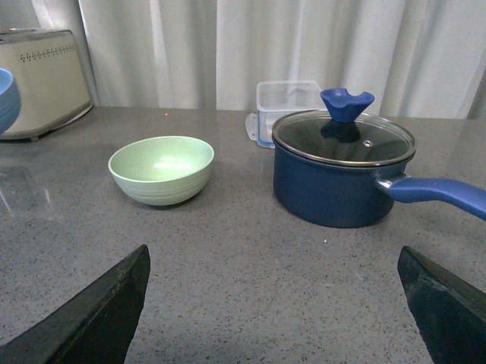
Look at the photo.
Would it be wrong to say the green bowl at (161, 171) is in the right half of the picture?
yes
Which half of the picture (right or left) would you mask so that the green bowl at (161, 171) stays visible?
right
Should a stitched panorama frame go on the right or left edge to reveal more space on the blue handle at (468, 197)'s side of the gripper?
right
